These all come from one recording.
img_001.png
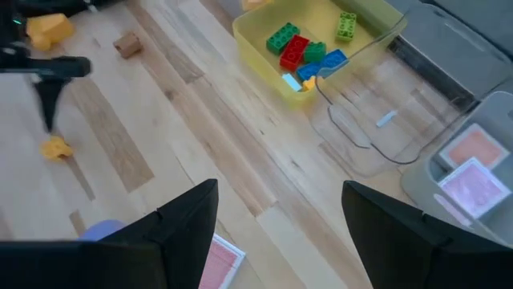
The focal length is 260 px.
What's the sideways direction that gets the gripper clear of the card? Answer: left
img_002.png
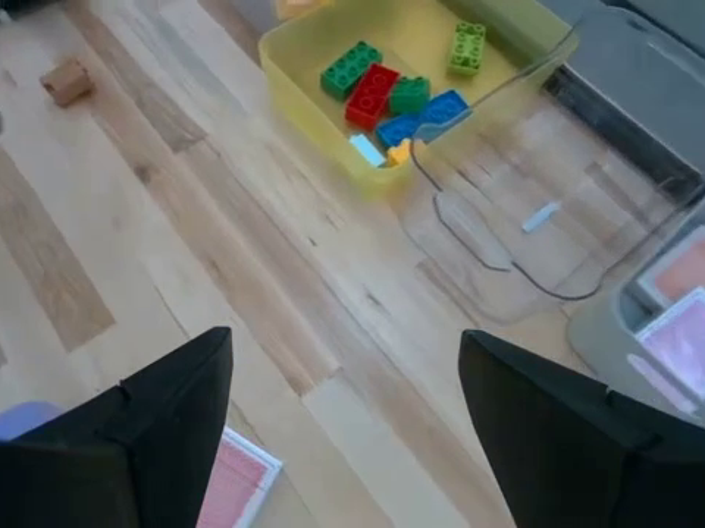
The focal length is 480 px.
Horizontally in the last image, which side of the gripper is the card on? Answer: right
